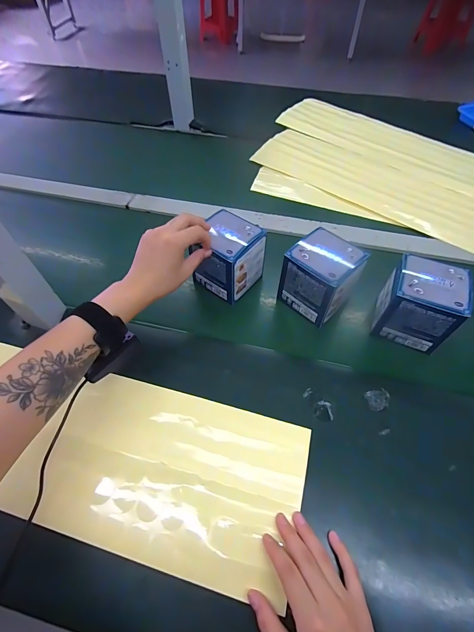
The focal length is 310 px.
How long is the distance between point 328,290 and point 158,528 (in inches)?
12.59

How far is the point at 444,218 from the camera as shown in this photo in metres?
0.587

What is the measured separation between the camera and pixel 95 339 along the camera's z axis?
0.310m

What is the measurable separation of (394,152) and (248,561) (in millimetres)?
769

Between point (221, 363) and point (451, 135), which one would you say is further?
point (451, 135)

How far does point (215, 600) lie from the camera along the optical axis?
0.394 metres

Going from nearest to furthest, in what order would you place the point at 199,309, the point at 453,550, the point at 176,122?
the point at 453,550 → the point at 199,309 → the point at 176,122

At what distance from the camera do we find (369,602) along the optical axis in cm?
27.4

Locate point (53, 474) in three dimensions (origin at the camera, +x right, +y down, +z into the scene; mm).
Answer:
(-192, 167, 329)

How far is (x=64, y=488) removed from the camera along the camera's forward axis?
13.02 inches

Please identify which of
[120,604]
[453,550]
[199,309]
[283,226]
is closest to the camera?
[453,550]

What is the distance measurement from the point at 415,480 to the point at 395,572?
0.090 m

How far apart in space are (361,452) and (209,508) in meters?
0.178

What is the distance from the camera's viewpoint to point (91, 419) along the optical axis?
36.2 cm

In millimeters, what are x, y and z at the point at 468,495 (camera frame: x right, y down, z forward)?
(240, 187, 325)

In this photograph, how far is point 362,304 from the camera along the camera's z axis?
50.8cm

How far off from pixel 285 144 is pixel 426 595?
2.524ft

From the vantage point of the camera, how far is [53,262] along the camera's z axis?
1.754 feet

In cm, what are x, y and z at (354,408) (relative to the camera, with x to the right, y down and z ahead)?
(14.2, 11.3, 38.1)

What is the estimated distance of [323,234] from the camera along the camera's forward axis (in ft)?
1.417

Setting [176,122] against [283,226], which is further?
[176,122]

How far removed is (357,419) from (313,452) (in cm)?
6.9
